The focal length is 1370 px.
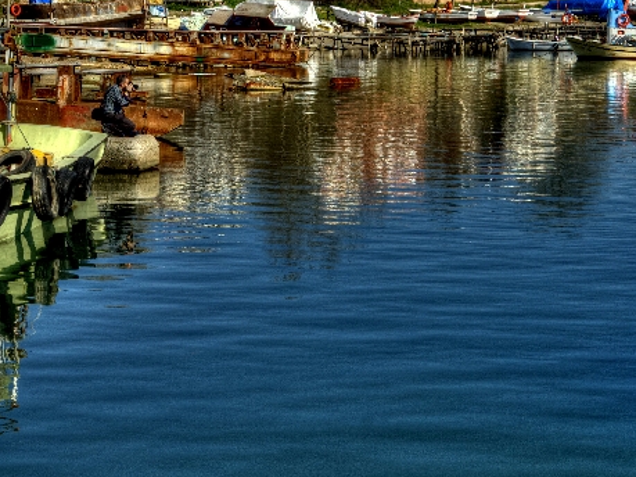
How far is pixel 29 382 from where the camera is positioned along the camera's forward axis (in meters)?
16.4

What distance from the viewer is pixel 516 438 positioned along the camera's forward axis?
46.6ft

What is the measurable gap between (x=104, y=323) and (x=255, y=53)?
48.9 m

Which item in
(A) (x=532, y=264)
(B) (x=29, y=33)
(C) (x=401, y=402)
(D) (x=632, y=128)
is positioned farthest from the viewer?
(B) (x=29, y=33)

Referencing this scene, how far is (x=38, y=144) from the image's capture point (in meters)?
30.3

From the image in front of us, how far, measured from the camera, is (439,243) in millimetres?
24941

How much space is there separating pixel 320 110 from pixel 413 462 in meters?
37.5

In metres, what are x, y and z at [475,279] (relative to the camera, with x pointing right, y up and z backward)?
(2.47, -0.63, -21.88)

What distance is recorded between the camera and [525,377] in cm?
1635

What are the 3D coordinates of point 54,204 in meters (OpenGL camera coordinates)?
(-4.66, 0.60, -24.11)

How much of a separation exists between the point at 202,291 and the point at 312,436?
713cm

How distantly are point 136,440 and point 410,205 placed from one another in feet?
52.1

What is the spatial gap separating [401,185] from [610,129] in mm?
14707

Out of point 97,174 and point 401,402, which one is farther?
point 97,174

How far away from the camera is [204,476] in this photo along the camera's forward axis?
42.8 feet

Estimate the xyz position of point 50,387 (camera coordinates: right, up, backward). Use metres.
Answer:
(-3.14, -1.75, -16.09)

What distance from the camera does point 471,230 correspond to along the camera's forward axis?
26.2 metres

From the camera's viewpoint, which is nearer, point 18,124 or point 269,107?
point 18,124

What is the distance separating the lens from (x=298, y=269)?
74.2 feet

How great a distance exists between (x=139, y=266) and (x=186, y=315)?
152 inches

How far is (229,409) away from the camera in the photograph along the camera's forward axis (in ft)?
49.5

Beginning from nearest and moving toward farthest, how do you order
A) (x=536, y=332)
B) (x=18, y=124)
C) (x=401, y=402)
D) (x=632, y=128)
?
(x=401, y=402) < (x=536, y=332) < (x=18, y=124) < (x=632, y=128)

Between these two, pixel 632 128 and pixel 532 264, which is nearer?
pixel 532 264
